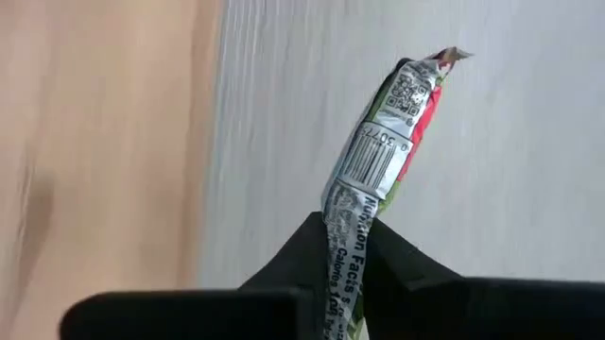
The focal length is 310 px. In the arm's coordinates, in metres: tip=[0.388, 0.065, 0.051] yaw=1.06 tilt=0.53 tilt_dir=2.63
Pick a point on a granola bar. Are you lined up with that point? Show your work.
Granola bar: at (378, 160)
Going straight down, the gripper lands at: (324, 222)
Offset right in the image ≈ 0.009 m
Offset up in the image ≈ 0.017 m
Image right, in the arm's axes = (cos(yaw), sin(yaw)) = (cos(1.06), sin(1.06)) = (0.489, 0.872)
Image up, in the arm's axes = (-sin(yaw), cos(yaw)) = (-0.872, 0.489)
Move = offset right × image right + offset up × image up = 0.009 × (0.489, 0.872) + 0.017 × (-0.872, 0.489) = (-0.010, 0.016) m
Target = tip + move = (0.388, 0.065) + (-0.010, 0.016) = (0.378, 0.081) m
Length of the move = √((-0.010)² + 0.016²) = 0.019 m
Lined up (within 0.02 m)? 0.019 < 0.02, so yes
